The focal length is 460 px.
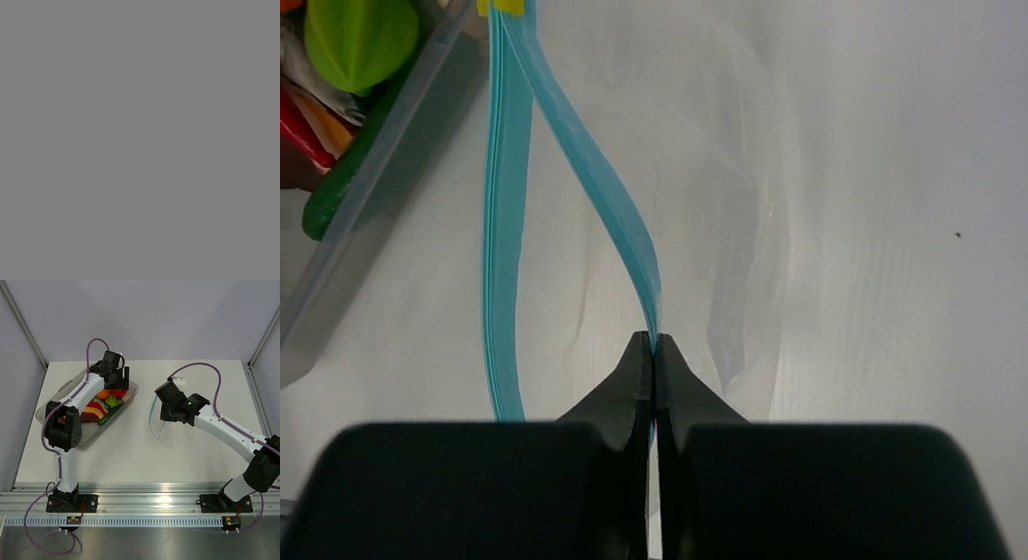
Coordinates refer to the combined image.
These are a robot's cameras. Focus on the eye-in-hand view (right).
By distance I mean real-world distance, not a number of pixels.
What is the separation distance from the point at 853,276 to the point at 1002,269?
87 millimetres

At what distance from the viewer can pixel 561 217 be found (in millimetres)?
324

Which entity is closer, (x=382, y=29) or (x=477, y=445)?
(x=477, y=445)

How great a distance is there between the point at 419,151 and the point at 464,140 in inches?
1.24

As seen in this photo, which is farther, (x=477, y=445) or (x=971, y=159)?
(x=971, y=159)

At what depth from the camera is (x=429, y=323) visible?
1.181 feet

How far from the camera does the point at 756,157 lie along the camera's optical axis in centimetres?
29.2

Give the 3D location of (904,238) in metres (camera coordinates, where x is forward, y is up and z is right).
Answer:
(0.285, 0.029, 0.154)

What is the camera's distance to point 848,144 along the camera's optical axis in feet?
0.922

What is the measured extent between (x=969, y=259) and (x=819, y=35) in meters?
0.165

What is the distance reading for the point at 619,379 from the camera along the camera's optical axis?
0.102 meters

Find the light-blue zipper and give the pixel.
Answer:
[508,233]

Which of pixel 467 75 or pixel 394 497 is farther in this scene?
pixel 467 75

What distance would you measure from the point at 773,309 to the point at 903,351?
0.088 m

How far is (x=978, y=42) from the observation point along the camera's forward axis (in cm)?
25.9

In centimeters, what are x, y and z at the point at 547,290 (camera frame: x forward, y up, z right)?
(33.6, -0.4, -8.2)

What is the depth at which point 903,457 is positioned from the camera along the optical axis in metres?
0.033

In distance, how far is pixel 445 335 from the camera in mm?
359
